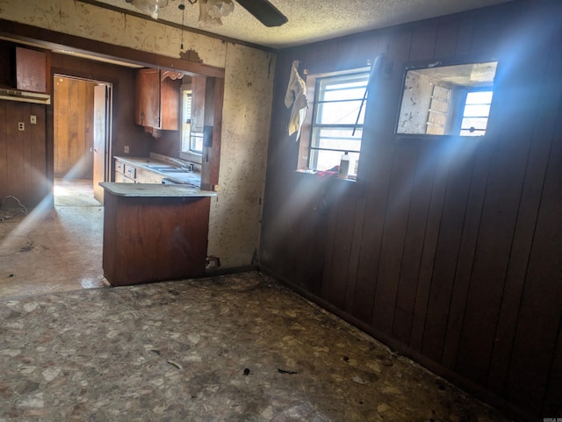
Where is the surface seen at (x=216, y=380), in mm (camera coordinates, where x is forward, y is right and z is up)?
(2133, -369, -970)

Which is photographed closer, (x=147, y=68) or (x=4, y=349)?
(x=4, y=349)

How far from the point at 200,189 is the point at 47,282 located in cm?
153

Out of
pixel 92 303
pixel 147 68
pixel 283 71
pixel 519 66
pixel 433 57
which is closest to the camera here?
pixel 519 66

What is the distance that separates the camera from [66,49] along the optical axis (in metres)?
2.76

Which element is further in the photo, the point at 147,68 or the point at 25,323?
the point at 147,68

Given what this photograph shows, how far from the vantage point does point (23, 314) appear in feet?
8.54

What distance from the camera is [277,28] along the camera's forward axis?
9.64ft

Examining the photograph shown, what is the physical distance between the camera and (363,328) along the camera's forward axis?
2.87 metres

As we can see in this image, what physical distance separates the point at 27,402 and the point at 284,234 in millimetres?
2361

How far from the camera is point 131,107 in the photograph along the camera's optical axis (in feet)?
21.6

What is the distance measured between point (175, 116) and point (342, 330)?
4240mm

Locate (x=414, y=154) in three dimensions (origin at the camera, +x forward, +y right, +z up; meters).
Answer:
(2.51, 0.89, 0.38)

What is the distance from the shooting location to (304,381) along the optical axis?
7.21ft

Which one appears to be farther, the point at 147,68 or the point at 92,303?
the point at 147,68

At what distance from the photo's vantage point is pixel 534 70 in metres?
1.95

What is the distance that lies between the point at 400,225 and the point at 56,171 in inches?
343

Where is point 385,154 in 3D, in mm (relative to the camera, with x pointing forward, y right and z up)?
(2697, 759, 407)

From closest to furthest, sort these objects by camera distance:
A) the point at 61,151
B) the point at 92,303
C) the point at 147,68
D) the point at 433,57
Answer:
the point at 433,57 < the point at 92,303 < the point at 147,68 < the point at 61,151

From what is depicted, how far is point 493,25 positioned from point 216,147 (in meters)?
2.36

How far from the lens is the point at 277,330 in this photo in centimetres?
277

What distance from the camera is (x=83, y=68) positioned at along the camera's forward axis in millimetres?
5910

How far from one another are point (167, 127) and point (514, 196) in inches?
192
